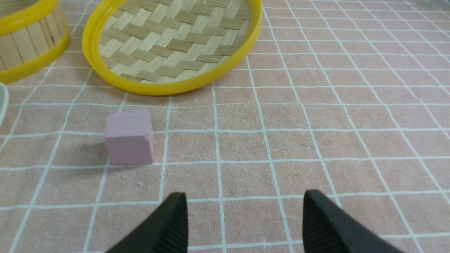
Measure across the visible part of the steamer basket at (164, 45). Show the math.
True size ≈ 20.3 cm
Edges: (83, 47), (251, 47)
Size in pixels = 251 - 83 = 168 px
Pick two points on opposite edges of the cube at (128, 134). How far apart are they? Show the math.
True size ≈ 4.7 cm
Edges: (126, 111), (131, 165)
Size in pixels = √((131 - 126)² + (165 - 111)²) = 54 px
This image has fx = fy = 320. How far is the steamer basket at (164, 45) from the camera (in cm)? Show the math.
Depth = focal length · true size / size in pixels = 320 · 20.3 / 168 = 38.7 cm
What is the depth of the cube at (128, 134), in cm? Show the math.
Depth = focal length · true size / size in pixels = 320 · 4.7 / 54 = 27.9 cm
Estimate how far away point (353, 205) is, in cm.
25.6
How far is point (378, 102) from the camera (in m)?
0.362
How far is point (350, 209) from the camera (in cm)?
25.4
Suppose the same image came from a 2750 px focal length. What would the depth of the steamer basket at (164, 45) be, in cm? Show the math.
Depth = focal length · true size / size in pixels = 2750 · 20.3 / 168 = 332.3 cm
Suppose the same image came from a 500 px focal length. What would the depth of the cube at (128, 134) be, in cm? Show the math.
Depth = focal length · true size / size in pixels = 500 · 4.7 / 54 = 43.5 cm
